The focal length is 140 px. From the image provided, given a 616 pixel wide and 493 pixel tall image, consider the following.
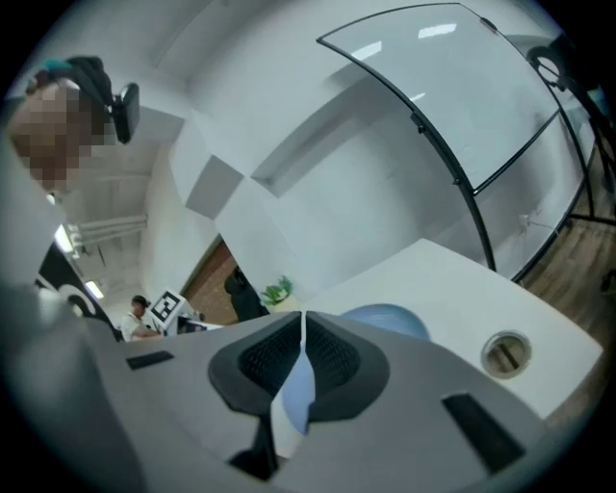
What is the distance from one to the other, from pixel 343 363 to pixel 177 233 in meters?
1.837

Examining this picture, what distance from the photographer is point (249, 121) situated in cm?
68.2

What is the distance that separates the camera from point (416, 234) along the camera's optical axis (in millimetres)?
652

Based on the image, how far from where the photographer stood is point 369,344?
0.198 feet

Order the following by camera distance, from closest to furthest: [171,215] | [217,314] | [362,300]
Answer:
1. [362,300]
2. [171,215]
3. [217,314]

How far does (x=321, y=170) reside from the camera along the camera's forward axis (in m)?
0.761

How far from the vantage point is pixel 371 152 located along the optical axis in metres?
0.650

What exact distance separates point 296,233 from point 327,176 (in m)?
0.375

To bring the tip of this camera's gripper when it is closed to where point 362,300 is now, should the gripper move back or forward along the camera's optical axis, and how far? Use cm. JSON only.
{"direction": "forward", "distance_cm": 30.8}

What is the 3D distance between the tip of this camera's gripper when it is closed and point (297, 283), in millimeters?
649

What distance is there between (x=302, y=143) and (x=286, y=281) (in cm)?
78.4

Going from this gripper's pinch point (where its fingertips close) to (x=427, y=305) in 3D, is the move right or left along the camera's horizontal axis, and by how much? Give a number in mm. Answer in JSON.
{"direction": "right", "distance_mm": 253}

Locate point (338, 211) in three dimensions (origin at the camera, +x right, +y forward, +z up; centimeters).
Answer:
(17.5, 77.7, 17.7)

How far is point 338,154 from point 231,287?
46.41 inches

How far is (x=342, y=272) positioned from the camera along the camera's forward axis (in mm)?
837

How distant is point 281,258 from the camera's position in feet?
2.431

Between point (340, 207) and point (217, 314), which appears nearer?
point (340, 207)

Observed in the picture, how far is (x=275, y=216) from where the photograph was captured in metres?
0.754

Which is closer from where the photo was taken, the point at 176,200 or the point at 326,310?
the point at 326,310

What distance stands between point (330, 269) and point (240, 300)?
74.4 cm

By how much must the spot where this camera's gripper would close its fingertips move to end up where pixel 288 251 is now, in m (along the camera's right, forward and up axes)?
(-0.083, 0.612, 0.012)

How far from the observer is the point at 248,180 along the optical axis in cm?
72.7

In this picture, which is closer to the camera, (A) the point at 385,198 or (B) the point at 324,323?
(B) the point at 324,323

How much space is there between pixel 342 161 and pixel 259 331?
837 mm

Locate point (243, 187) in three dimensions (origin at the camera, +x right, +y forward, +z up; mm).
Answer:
(-353, 745, 314)

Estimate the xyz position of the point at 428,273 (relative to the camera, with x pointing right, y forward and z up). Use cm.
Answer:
(31.7, 30.8, -7.9)

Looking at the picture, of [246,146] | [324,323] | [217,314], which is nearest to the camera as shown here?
[324,323]
